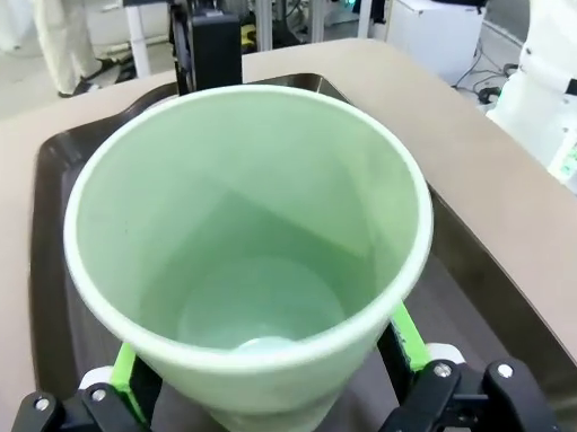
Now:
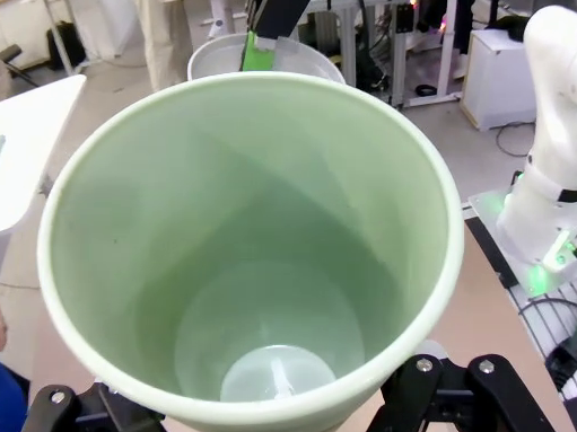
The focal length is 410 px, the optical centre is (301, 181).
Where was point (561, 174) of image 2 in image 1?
[569, 60]
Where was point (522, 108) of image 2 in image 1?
[445, 71]
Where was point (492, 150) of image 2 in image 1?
hidden
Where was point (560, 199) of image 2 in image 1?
[568, 91]
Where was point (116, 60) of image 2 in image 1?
[16, 51]
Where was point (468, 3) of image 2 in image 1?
out of view
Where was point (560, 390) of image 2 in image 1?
out of view
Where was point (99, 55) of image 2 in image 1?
out of view
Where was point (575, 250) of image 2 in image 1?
out of view
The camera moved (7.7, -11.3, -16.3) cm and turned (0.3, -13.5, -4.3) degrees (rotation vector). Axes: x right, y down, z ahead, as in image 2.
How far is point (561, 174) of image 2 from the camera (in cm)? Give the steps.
Match in image 1: (569, 60)
Lens distortion: too large to triangulate
Estimated depth ≈ 50.5 cm
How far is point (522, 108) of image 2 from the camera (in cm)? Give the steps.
Match in image 1: (445, 71)
Lens distortion: too large to triangulate
Estimated depth ≈ 202.0 cm
